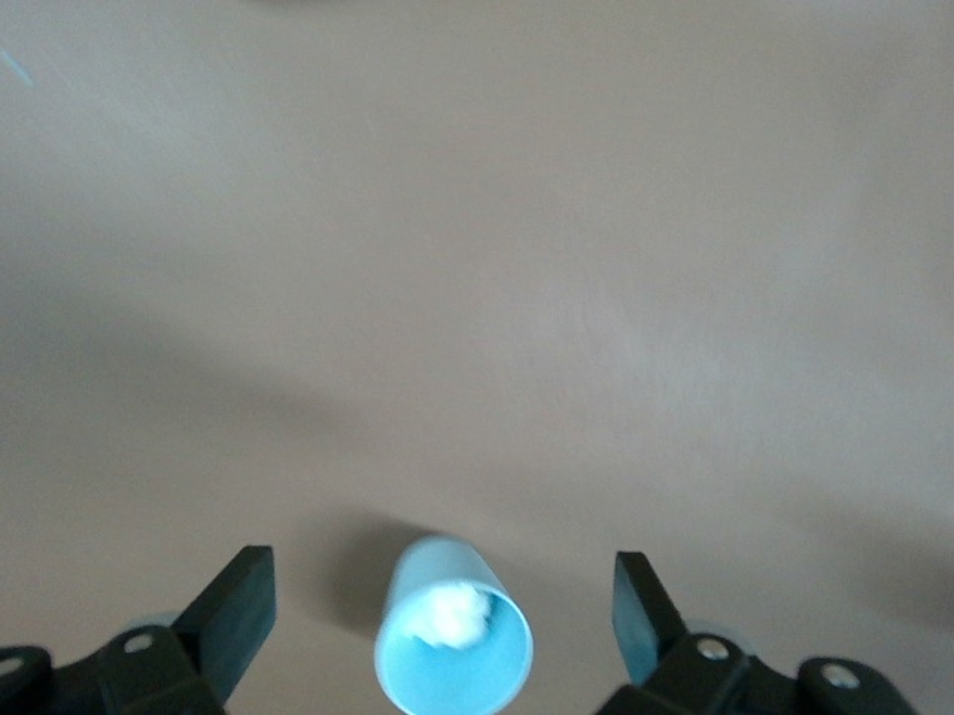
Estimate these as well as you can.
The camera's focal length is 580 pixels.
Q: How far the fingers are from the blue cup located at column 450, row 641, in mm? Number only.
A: 191
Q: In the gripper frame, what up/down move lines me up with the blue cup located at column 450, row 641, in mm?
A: 111 down
